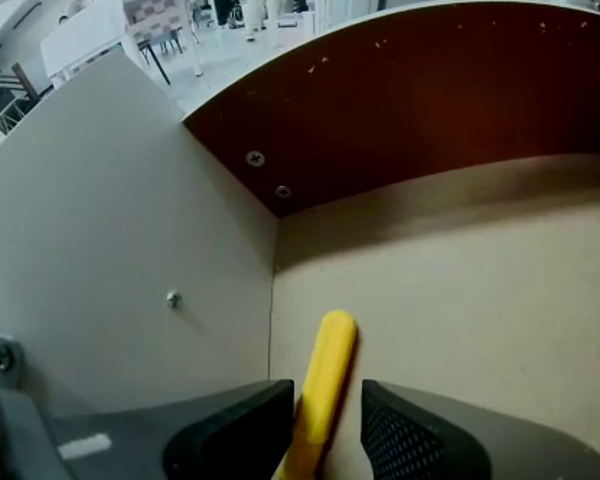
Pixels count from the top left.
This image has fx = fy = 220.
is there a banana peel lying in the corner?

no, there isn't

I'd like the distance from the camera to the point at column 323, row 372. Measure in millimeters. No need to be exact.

97 mm.

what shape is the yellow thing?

it's long and narrow with a rounded end.

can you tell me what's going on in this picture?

a gripper with dark fingers is reaching into a box-like space with a reddish-brown side, and a yellow stick-like object is between its fingers, with a bright room in the background.

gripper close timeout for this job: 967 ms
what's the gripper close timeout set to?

967 ms

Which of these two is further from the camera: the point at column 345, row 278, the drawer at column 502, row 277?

The point at column 345, row 278.

